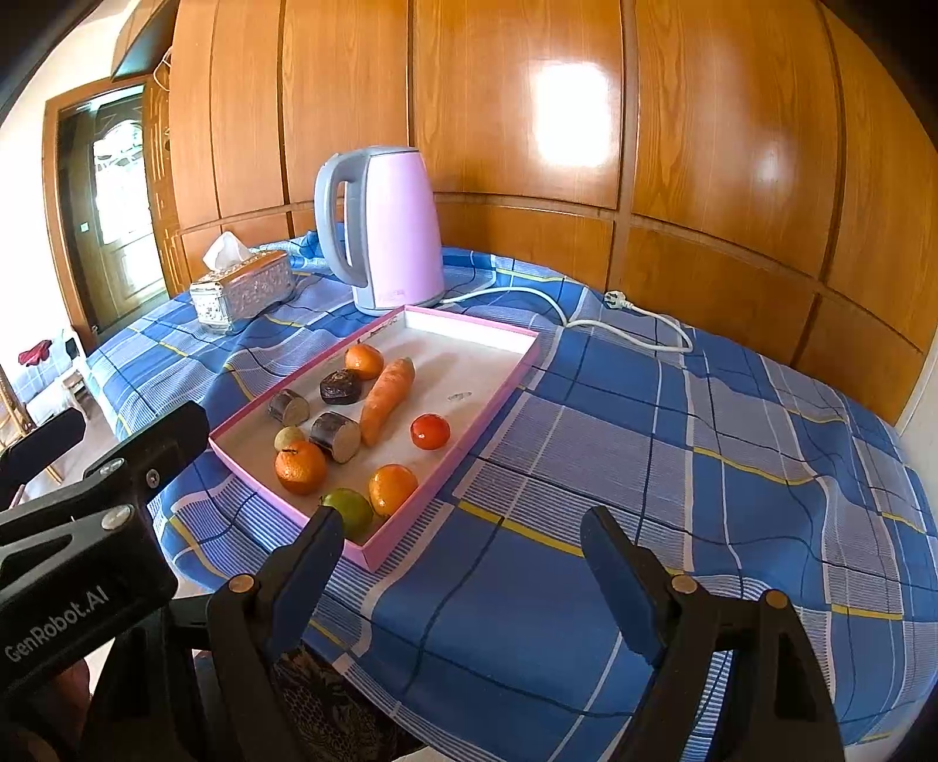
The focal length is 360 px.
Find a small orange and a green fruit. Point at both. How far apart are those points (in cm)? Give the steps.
Small orange: at (392, 482), depth ≈ 21.8 cm
Green fruit: at (353, 506), depth ≈ 20.9 cm
Gap in the image plane ≈ 2.7 cm
Depth gap = 21.8 - 20.9 = 0.9 cm
Distance = √(gap in the image plane² + depth gap²) = √(2.7² + 0.9²) = 2.8 cm
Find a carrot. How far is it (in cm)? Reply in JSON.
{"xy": [396, 382], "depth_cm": 31.7}
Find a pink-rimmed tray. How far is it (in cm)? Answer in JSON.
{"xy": [470, 363], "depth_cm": 38.4}
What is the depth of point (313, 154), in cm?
61.4
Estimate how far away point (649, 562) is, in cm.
7.7
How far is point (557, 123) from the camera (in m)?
0.420
